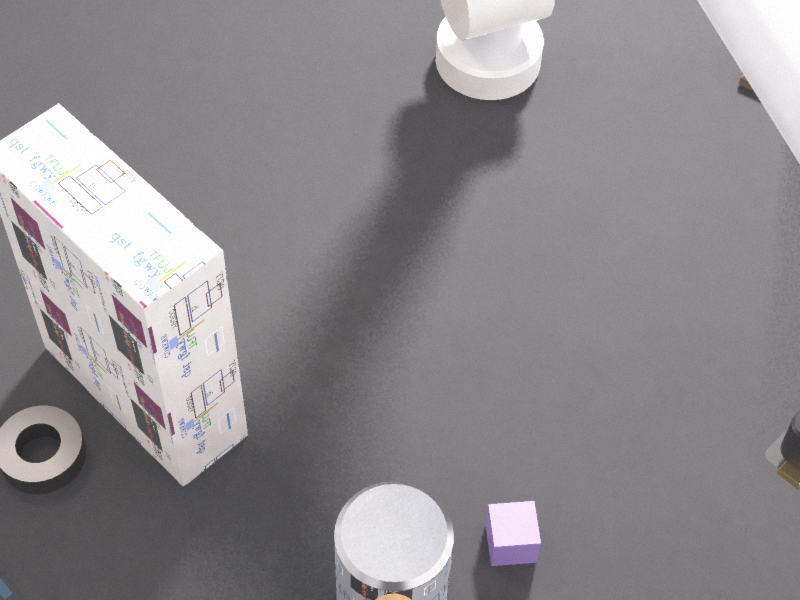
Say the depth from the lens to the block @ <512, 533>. 0.99 meters
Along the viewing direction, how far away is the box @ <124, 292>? 0.86 meters
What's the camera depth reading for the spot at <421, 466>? 1.05 meters
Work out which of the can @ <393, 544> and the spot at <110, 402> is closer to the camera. the can @ <393, 544>
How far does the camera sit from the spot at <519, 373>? 1.10 meters
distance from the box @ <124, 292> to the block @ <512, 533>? 0.32 meters
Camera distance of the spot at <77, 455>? 1.03 meters
